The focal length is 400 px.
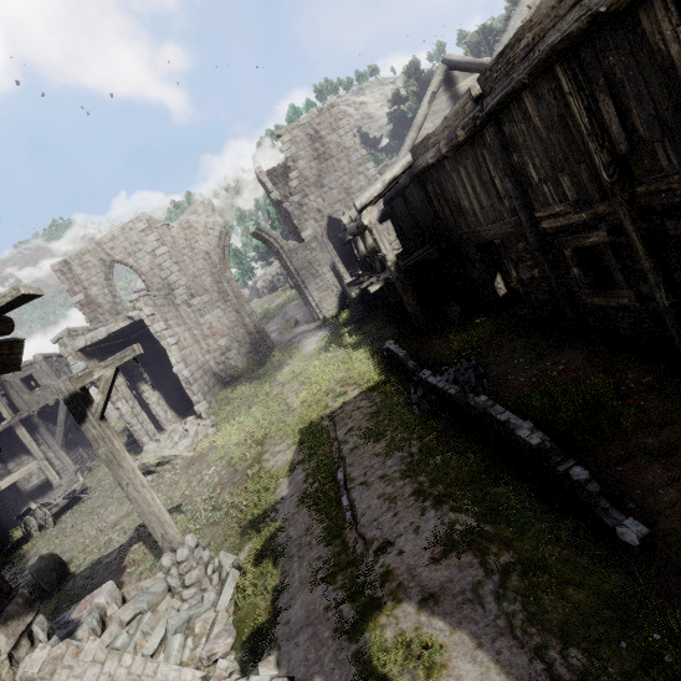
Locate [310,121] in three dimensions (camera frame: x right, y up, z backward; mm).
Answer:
(-1852, 13210, -23099)

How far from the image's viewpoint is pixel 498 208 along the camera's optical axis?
9.35 metres

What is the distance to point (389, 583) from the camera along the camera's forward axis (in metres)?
5.70

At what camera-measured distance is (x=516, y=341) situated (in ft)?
33.1

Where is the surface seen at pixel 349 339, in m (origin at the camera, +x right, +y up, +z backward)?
(0.38, 0.08, -17.33)

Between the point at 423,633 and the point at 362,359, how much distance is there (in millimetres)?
10005

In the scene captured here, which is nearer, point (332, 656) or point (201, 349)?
point (332, 656)

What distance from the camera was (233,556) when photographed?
818 centimetres

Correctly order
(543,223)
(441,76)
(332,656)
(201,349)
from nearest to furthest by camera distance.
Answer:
(332,656) < (543,223) < (441,76) < (201,349)

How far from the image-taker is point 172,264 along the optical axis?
22.5m

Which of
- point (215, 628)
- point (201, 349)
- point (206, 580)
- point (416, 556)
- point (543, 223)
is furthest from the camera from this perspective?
point (201, 349)

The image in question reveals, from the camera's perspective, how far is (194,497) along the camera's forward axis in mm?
11887

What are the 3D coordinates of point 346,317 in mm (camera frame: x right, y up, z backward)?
(276, 1307, -21464)

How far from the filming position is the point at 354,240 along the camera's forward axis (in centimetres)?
1712

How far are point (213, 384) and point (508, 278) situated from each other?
15.4m

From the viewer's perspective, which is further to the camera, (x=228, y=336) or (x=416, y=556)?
(x=228, y=336)

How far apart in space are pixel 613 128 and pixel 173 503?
13.9m

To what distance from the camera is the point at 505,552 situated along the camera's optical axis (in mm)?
5192

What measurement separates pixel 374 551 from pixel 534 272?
22.8 feet

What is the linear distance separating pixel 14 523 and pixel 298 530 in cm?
2576

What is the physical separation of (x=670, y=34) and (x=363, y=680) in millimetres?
7967

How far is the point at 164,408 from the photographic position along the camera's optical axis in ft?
72.4

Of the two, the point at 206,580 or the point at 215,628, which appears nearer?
the point at 215,628
